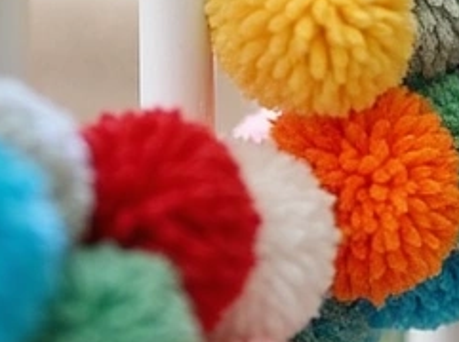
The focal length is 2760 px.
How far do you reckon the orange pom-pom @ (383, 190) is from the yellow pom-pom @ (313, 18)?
approx. 6.3 centimeters
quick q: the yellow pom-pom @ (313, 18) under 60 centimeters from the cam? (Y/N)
N
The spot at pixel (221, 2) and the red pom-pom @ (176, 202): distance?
approx. 12.4 centimeters
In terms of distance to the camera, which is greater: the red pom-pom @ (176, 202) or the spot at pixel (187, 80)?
the spot at pixel (187, 80)
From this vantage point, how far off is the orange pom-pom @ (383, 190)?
approx. 90.4 centimeters
